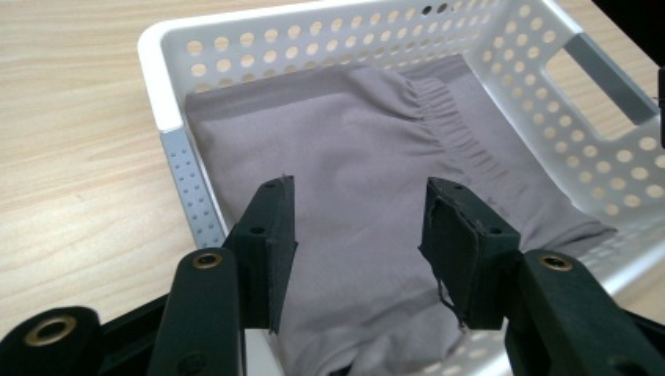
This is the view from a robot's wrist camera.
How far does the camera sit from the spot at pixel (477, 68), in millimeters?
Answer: 330 millimeters
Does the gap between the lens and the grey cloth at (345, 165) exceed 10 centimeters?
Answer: Yes
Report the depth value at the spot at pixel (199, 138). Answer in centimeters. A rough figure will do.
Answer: 22 centimeters
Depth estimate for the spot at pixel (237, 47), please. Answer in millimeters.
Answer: 198 millimeters
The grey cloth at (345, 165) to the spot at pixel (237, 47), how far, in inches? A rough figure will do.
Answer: 4 inches
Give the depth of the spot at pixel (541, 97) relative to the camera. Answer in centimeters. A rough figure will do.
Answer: 29 centimeters
